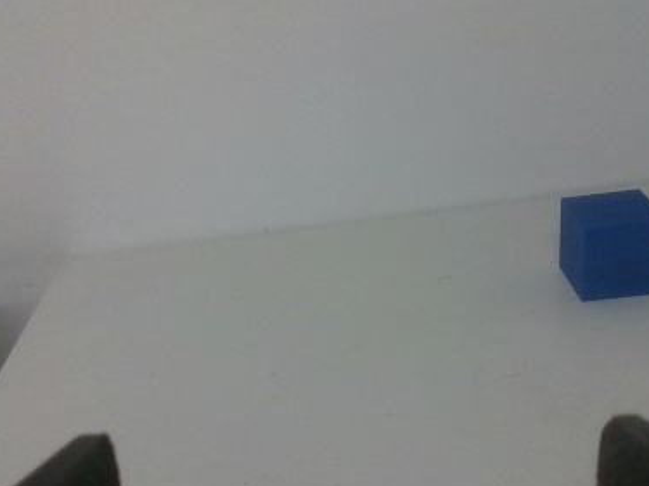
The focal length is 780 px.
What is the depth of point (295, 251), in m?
0.628
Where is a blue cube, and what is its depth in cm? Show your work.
Location: (615, 223)
Edges: (614, 192), (614, 296)
Size in the image = 296 - 192 = 104 px
Actual size ~ 6.9 cm
Depth = focal length * actual size / size in the image = 780 * 6.9 / 104 = 51.8 cm
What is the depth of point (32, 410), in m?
0.471
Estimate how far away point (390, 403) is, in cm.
43.1
